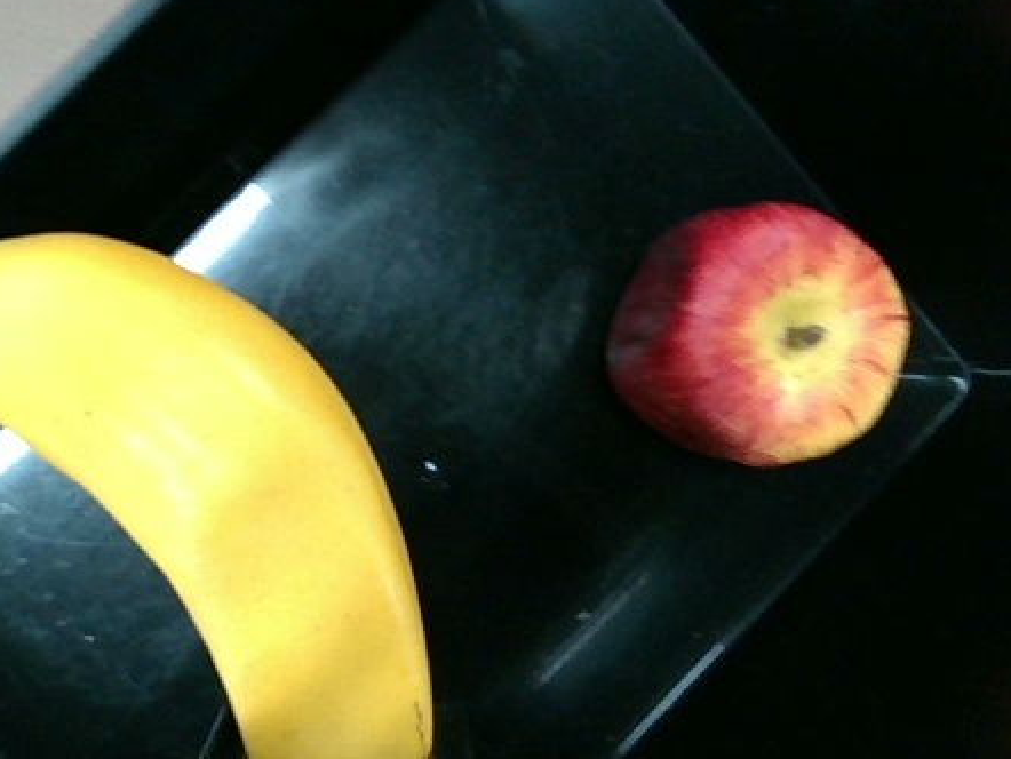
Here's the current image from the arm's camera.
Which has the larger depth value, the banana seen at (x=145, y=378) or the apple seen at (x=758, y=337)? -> The apple is more distant.
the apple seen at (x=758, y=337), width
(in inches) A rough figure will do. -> 3 in wide.
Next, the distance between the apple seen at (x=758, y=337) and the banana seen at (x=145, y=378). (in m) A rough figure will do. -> I'd say 0.15 m.
